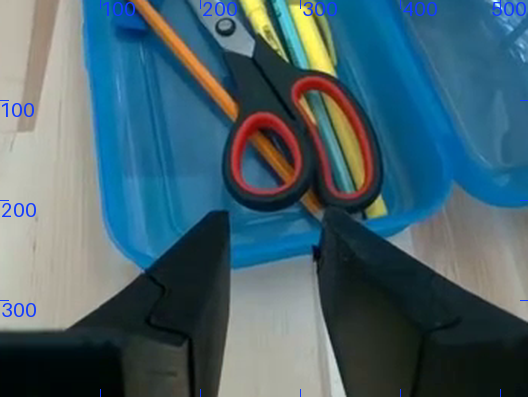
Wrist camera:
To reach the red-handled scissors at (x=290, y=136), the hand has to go right.
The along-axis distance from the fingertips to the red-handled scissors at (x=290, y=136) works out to 0.114 m.
